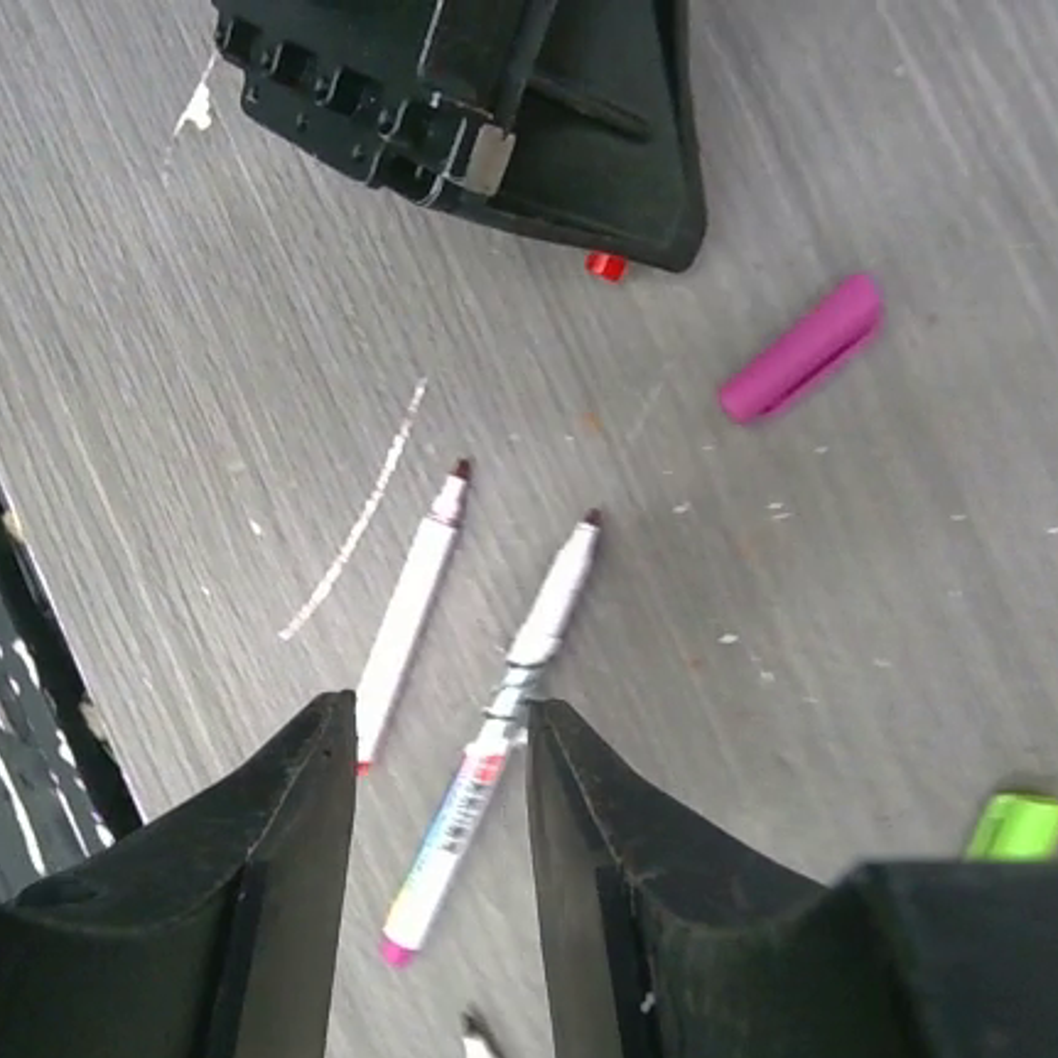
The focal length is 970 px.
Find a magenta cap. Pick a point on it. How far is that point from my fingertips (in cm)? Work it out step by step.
Where the fingertips would meet: pixel (439, 715), depth ≈ 14.9 cm
Magenta cap: pixel (801, 347), depth ≈ 22.2 cm
Forward = object depth − fingertip depth = 22.2 − 14.9 = 7.3 cm
Right of the fingertips ≈ 8.3 cm
Down from the fingertips ≈ -7.6 cm
Distance = √(forward² + right² + down²) = √(7.3² + 8.3² + (-7.6)²) = 13.4 cm
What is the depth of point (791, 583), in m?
0.237
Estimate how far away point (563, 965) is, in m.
0.096
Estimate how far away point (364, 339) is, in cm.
25.3
